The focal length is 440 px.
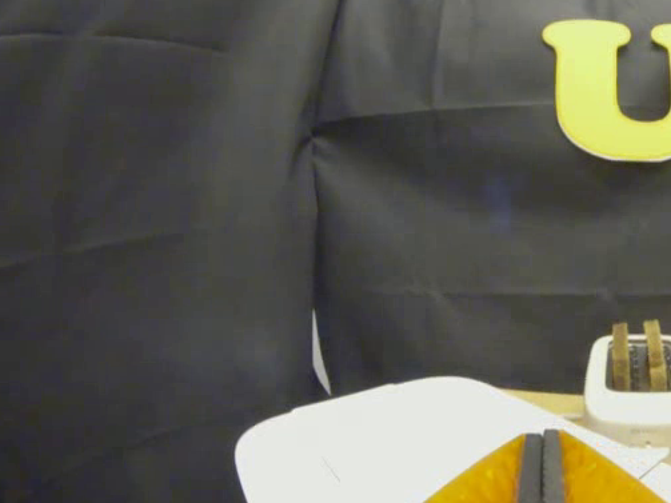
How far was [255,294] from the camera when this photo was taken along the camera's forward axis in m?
0.934

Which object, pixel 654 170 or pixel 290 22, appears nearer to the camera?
pixel 654 170

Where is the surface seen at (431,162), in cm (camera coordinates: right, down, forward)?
(18.7, -20.5, 83.1)

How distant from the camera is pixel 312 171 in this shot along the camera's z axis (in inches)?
40.89

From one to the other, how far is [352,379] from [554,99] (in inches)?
33.63

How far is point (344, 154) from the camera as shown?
0.960 m

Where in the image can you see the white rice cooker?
(374, 458)

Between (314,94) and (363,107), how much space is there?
16.6 cm

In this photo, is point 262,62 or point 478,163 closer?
point 478,163

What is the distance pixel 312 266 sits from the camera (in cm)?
104.3

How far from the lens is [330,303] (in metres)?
1.016

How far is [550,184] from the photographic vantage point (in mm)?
692

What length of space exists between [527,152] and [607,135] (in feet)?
0.512

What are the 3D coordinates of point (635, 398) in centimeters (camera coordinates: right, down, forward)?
(27.1, 16.9, 31.0)

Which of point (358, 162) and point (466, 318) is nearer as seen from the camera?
point (466, 318)

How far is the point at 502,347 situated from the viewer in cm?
79.1

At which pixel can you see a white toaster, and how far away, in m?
[644, 403], 0.299 m

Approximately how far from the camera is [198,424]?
804mm

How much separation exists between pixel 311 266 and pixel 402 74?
0.541 m
